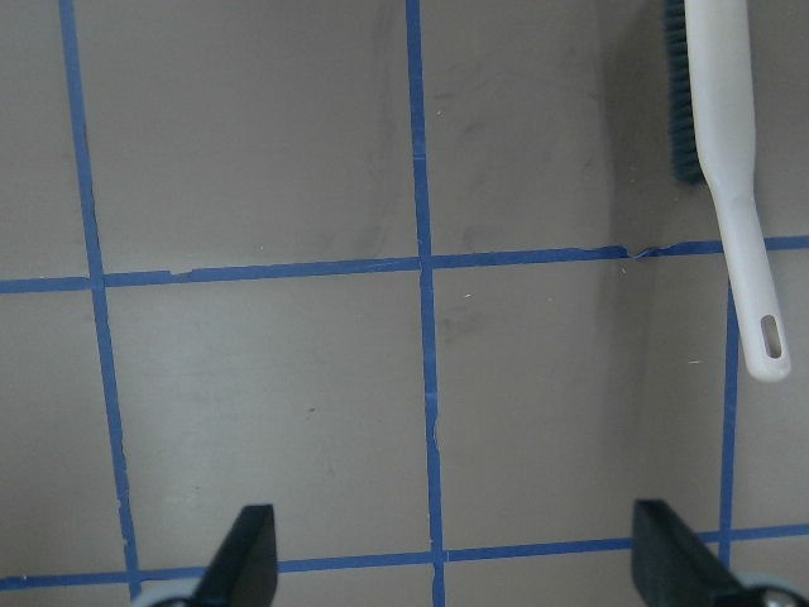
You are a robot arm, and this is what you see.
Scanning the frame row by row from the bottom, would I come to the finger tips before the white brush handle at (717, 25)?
yes
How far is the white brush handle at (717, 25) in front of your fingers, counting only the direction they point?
approximately 9.1 inches
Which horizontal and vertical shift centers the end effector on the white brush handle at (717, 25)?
right: 7.3 inches, up: 8.5 inches
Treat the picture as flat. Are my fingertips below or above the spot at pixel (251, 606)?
above
